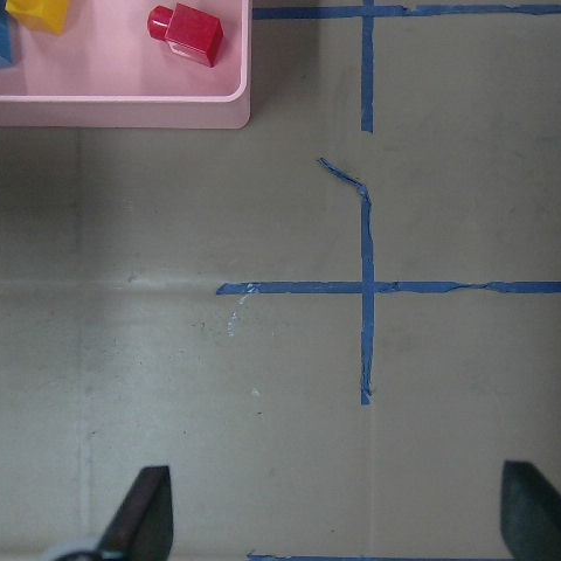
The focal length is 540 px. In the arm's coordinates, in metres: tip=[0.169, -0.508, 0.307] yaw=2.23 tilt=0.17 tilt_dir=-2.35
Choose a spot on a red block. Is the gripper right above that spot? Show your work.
Red block: pixel (193, 32)
Where the gripper would land: (318, 369)
Gap right in the picture ≈ -0.094 m
Gap up in the picture ≈ 0.278 m
Picture right, in the arm's axes = (cos(yaw), sin(yaw)) = (cos(2.23), sin(2.23)) = (-0.612, 0.790)
Picture up, in the arm's axes = (-sin(yaw), cos(yaw)) = (-0.790, -0.612)
Move = gap right × picture right + gap up × picture up = -0.094 × (-0.612, 0.790) + 0.278 × (-0.790, -0.612) = (-0.162, -0.244) m
Goal = tip + move = (0.169, -0.508) + (-0.162, -0.244) = (0.007, -0.752) m
Length of the move = √((-0.162)² + (-0.244)²) = 0.293 m
Lined up (within 0.02 m)? 0.293 ≥ 0.02, so no
